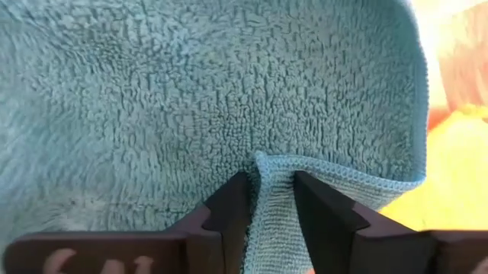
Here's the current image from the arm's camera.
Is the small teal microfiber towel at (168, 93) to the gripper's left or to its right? Left
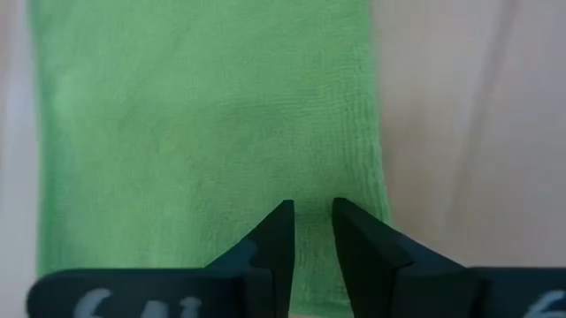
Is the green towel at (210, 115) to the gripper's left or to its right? Left
